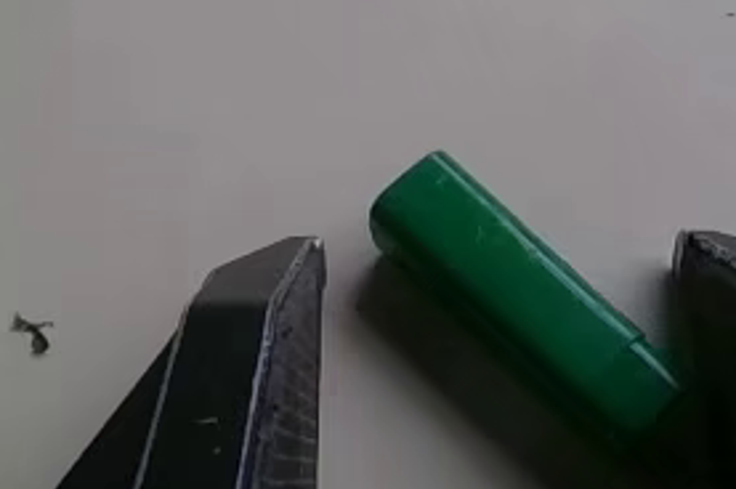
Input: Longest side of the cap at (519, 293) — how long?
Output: around 3.2 centimetres
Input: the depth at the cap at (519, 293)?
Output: around 9.6 centimetres
